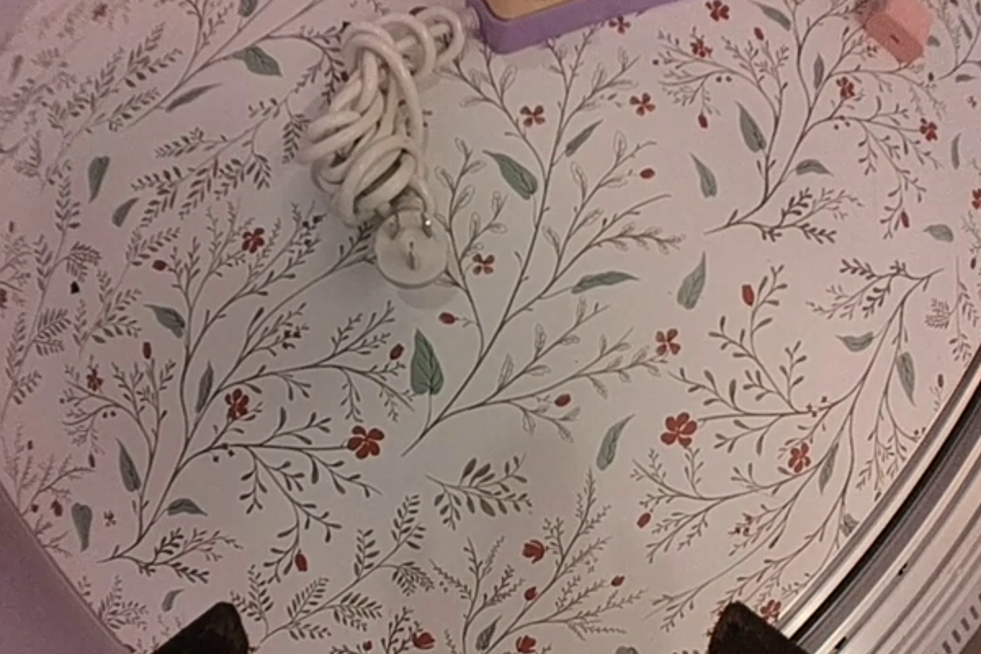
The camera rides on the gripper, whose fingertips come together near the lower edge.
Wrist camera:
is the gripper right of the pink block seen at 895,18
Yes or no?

No.

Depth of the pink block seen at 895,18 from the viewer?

Approximately 24.6 centimeters.

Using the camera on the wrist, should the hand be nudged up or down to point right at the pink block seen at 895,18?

That's a move up.

